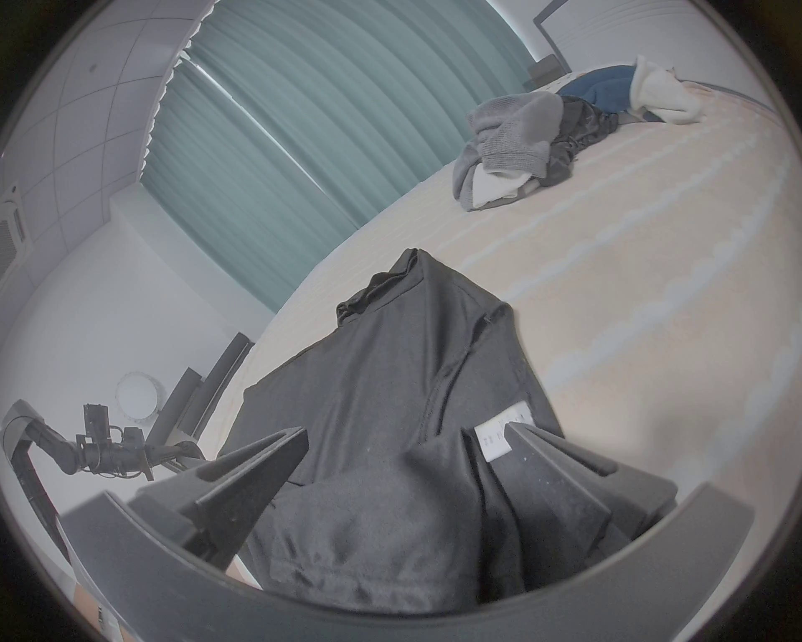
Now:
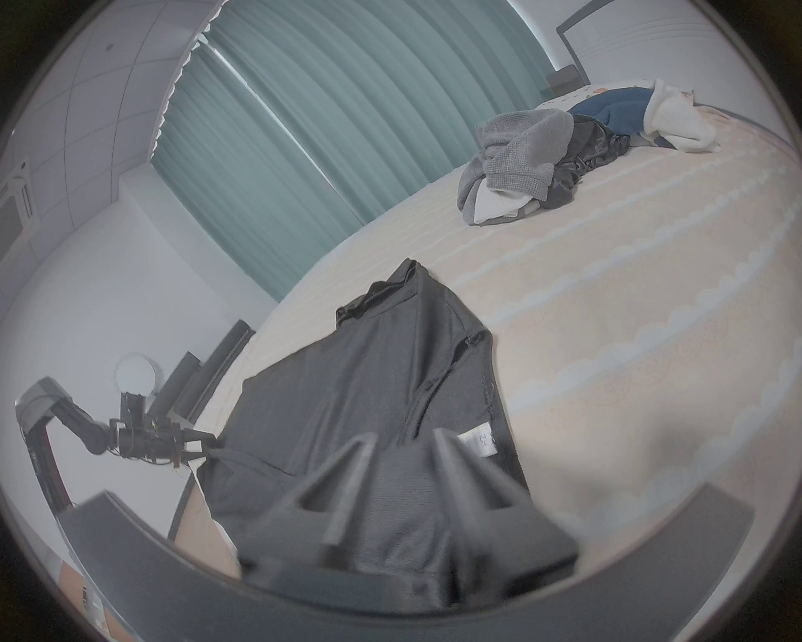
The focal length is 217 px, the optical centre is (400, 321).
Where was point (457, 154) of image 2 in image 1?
[446, 152]
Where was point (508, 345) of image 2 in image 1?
[532, 318]
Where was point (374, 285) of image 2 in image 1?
[375, 277]
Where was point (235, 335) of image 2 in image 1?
[235, 348]
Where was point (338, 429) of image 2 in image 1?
[347, 430]
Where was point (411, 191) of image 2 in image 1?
[403, 191]
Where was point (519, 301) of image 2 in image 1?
[535, 274]
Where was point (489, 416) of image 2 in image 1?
[524, 394]
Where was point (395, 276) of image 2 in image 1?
[397, 267]
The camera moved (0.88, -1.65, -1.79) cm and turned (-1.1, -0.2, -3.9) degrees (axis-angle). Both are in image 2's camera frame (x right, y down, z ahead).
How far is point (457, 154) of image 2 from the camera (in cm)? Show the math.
Same point in image 1: (446, 152)
Lens distortion: too large to triangulate
Depth by eye ≈ 116.7 cm
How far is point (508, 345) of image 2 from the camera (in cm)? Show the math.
Same point in image 1: (532, 318)
Lens distortion: too large to triangulate
Depth by eye ≈ 15.1 cm
